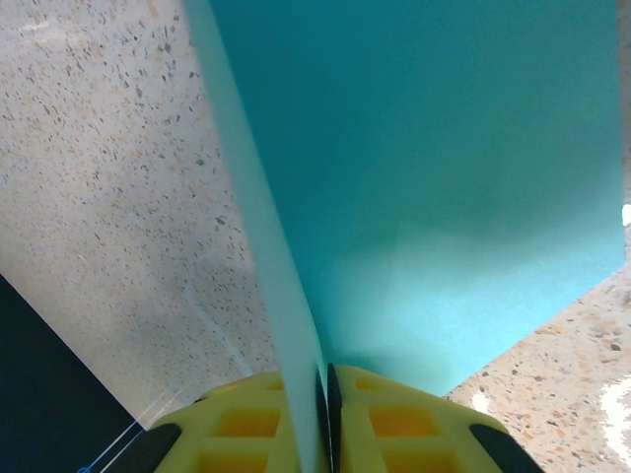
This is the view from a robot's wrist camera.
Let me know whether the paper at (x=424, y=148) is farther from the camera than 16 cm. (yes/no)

No.

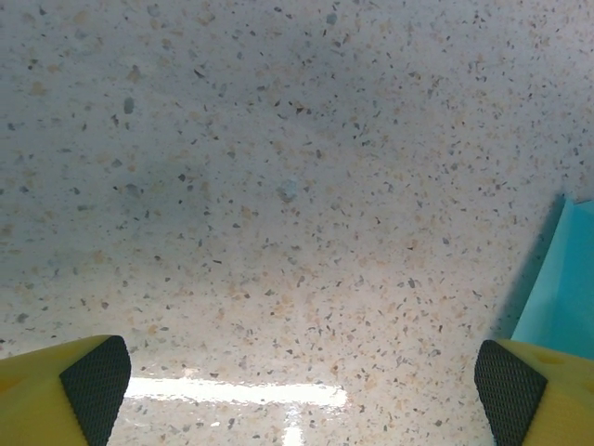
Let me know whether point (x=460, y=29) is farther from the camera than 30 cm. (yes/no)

No.

